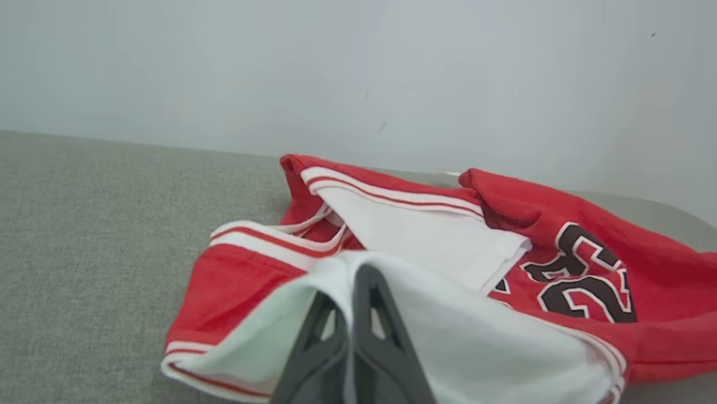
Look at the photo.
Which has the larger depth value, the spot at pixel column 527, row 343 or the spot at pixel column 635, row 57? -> The spot at pixel column 635, row 57.
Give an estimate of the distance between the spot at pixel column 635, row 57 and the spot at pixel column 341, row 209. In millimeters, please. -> 632 millimetres.
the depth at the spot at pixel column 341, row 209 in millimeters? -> 282 millimetres.
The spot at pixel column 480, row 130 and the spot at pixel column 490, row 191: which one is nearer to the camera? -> The spot at pixel column 490, row 191.
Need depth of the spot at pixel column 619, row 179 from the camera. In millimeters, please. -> 805 millimetres.
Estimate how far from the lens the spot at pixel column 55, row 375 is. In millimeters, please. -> 164 millimetres.
